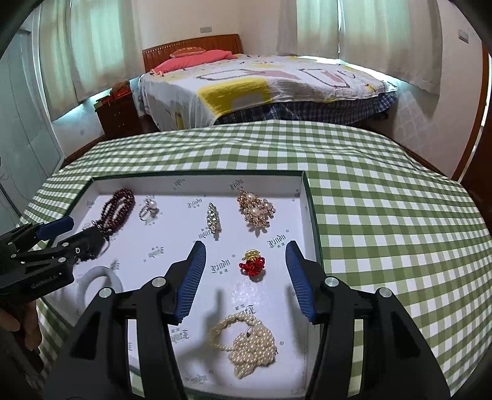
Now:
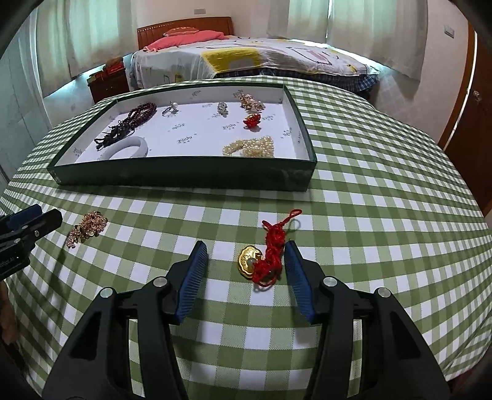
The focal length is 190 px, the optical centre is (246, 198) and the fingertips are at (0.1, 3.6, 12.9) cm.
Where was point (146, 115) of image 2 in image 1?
[121, 215]
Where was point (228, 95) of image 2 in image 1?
[224, 186]
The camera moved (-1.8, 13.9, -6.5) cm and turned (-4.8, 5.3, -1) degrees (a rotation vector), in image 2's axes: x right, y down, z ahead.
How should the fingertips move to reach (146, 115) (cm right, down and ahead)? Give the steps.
Match in image 1: (121, 215)
Lens distortion: too large to triangulate
Depth ≈ 25.5 cm
Right of the camera ≈ -16.2 cm
Down from the camera ≈ -13.5 cm
From the fingertips = (right, down, depth) − fingertips = (-16.2, -13.5, 25.5) − (0.1, 3.6, 12.9) = (-16.3, -17.1, 12.6) cm
Is that point where the fingertips would close? no
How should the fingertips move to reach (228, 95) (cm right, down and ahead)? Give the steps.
Match in image 1: (224, 186)
Lens distortion: too large to triangulate
Depth ≈ 28.3 cm
Right of the camera ≈ -2.9 cm
Down from the camera ≈ -17.1 cm
From the fingertips = (right, down, depth) − fingertips = (-2.9, -17.1, 28.3) − (0.1, 3.6, 12.9) = (-3.0, -20.7, 15.4) cm
Is that point where the fingertips would close? no
